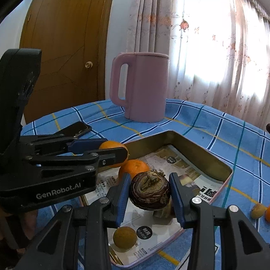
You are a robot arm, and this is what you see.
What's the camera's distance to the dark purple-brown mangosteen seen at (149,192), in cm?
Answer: Somewhere near 9.6 cm.
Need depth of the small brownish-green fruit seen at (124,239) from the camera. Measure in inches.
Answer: About 3.7 in.
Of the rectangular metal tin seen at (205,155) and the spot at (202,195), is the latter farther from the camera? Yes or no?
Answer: no
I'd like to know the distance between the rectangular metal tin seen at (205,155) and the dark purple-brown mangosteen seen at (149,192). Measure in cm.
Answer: About 14.2 cm.
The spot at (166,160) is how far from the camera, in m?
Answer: It's about 0.233 m away.
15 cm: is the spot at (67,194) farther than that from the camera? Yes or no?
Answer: no
